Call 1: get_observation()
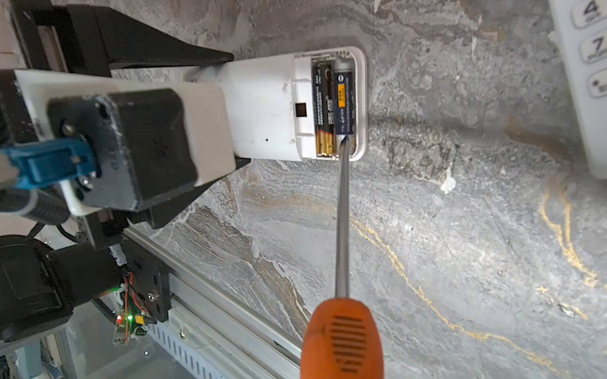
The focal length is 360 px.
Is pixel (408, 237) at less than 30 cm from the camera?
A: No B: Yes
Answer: B
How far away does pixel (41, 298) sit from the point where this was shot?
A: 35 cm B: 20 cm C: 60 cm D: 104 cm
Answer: A
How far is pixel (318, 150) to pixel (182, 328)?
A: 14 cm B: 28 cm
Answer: B
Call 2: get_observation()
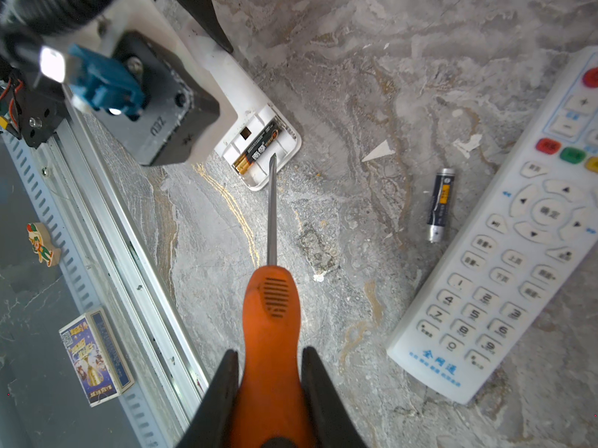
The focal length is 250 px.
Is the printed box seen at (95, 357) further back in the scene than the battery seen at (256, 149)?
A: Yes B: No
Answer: A
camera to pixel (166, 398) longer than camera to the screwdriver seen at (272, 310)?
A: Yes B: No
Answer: A
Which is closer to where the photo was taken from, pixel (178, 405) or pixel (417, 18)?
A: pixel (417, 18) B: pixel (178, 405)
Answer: A
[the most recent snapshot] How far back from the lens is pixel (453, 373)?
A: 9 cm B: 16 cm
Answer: B
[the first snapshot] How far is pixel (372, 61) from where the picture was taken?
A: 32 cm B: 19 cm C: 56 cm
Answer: B
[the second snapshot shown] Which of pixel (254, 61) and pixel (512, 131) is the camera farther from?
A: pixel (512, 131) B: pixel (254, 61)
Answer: B
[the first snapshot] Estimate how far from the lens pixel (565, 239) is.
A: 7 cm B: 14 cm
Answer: B
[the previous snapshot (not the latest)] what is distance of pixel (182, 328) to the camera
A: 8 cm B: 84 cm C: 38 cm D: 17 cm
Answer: C
